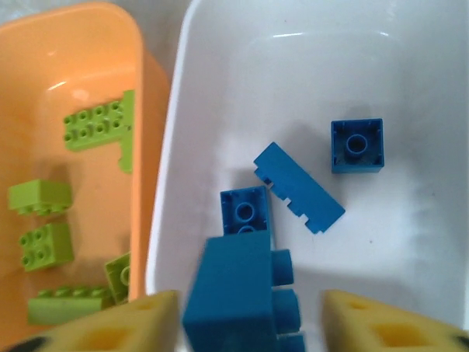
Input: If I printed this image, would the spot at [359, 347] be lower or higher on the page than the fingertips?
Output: lower
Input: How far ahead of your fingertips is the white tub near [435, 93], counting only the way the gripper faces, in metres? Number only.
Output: 0.118
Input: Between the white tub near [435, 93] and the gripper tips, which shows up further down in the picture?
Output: the gripper tips
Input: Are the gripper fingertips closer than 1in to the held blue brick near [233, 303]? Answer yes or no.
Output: yes
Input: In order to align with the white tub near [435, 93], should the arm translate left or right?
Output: right
